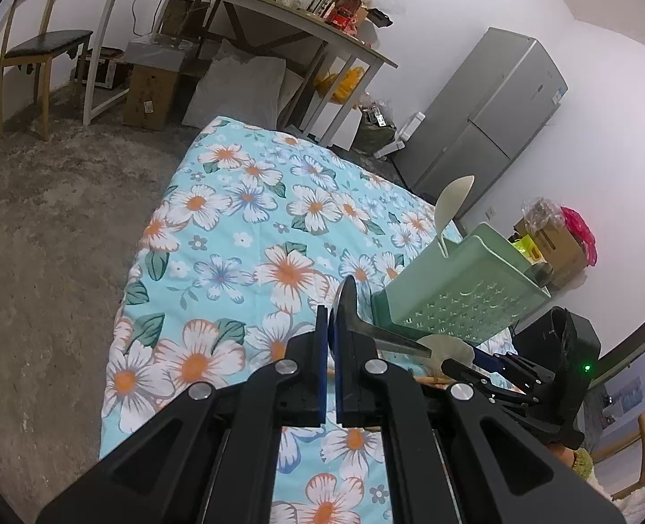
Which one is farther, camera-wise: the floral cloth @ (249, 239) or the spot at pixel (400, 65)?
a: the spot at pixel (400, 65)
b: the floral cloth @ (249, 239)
a: the spot at pixel (400, 65)
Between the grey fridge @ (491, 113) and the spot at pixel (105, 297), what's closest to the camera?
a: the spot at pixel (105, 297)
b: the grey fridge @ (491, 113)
a: the spot at pixel (105, 297)
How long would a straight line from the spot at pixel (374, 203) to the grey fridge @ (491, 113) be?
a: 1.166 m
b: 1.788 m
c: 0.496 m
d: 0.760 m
b: 1.788 m
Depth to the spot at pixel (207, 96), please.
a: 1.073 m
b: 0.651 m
a: 1.073 m
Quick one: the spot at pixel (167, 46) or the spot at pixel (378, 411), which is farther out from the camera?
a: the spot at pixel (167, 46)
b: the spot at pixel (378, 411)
a: the spot at pixel (167, 46)
